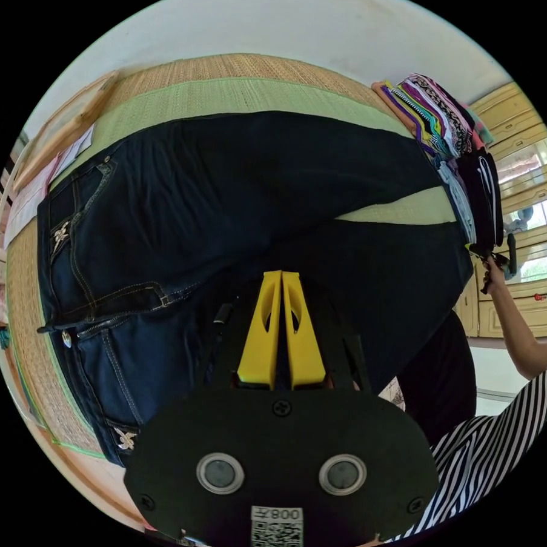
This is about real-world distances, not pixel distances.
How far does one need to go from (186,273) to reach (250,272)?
7.9cm

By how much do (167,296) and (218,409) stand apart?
0.18 meters

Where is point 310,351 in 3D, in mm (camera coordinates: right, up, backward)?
(16, -35, -70)

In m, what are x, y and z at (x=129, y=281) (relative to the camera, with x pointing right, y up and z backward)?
(-0.181, -0.008, -0.169)

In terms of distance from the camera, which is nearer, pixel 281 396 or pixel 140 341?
pixel 281 396

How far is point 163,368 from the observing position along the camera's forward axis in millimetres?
166

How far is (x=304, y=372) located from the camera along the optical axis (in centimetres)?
6.2

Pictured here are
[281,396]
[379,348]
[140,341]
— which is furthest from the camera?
[379,348]

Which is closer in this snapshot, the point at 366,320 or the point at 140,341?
the point at 140,341

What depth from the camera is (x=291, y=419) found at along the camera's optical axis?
42mm

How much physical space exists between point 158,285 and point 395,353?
1.296ft

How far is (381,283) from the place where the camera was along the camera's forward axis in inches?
10.17

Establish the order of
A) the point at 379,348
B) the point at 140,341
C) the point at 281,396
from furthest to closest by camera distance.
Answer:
the point at 379,348 → the point at 140,341 → the point at 281,396

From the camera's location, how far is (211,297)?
0.637 ft

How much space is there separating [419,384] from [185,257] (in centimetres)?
66.5

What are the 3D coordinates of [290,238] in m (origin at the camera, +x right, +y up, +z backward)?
(0.024, 0.049, -0.237)

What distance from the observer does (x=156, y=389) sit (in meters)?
0.16

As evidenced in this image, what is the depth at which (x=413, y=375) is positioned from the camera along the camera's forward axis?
35.5cm

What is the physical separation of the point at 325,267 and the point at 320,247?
1.21 inches

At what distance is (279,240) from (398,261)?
23.6cm

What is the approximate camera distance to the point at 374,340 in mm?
237

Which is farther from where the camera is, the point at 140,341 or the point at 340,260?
the point at 340,260

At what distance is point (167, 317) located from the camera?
0.18m
